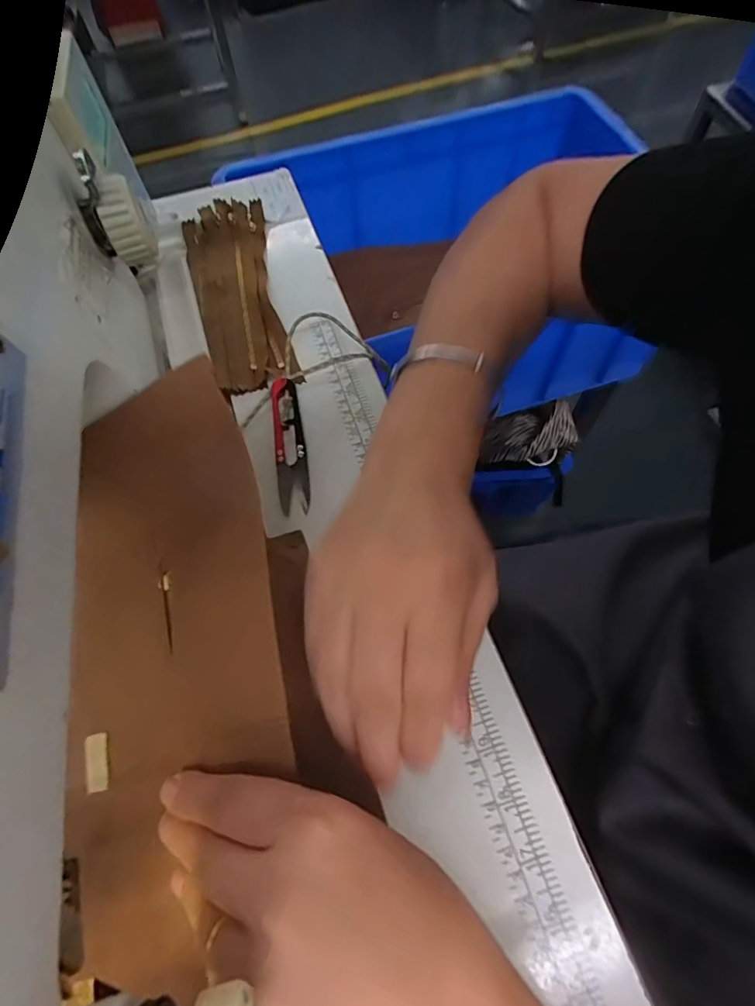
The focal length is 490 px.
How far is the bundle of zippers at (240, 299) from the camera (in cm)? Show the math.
Edge pixels: (219, 199), (254, 392)
Real span ≈ 16.2 cm
Span in pixels = √((254 − 219)² + (392 − 199)²) = 196 px
Depth = focal length × real span ÷ span in pixels = 490 × 16.2 ÷ 196 = 40.5 cm
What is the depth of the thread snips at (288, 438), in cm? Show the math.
Edge pixels: (277, 378), (290, 514)
Real span ≈ 9.5 cm
Span in pixels = √((290 − 277)² + (514 − 378)²) = 137 px
Depth = focal length × real span ÷ span in pixels = 490 × 9.5 ÷ 137 = 34.0 cm
